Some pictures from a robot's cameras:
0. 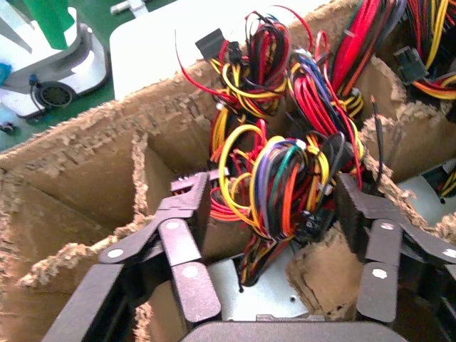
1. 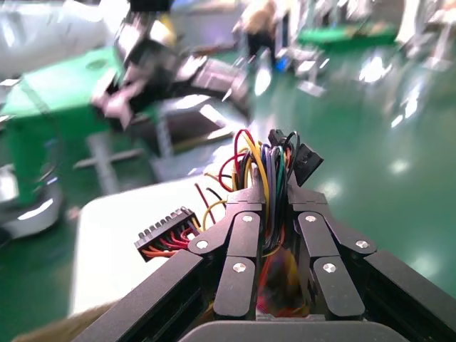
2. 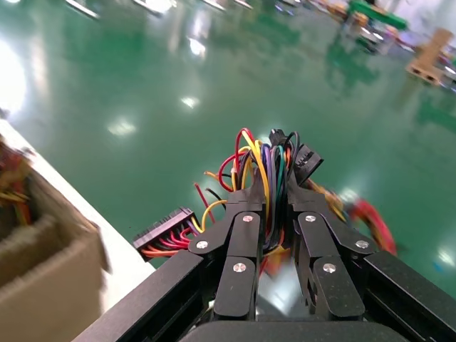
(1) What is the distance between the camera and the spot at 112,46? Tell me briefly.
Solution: Approximately 309.1 centimetres.
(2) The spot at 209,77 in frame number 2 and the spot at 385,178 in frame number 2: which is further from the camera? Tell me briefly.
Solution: That's the spot at 209,77 in frame number 2.
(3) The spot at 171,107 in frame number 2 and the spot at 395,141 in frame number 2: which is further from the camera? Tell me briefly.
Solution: That's the spot at 395,141 in frame number 2.
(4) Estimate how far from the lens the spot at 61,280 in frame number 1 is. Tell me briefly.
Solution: It's about 166.2 centimetres away.
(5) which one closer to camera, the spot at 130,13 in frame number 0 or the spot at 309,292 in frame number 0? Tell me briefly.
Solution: Going with the spot at 309,292 in frame number 0.
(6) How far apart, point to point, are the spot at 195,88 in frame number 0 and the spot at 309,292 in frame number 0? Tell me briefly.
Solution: I get 16.9 centimetres.
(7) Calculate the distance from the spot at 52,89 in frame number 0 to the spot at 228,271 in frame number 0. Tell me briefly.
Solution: About 185.3 centimetres apart.
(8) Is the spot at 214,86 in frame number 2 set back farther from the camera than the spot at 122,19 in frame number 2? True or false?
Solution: False.
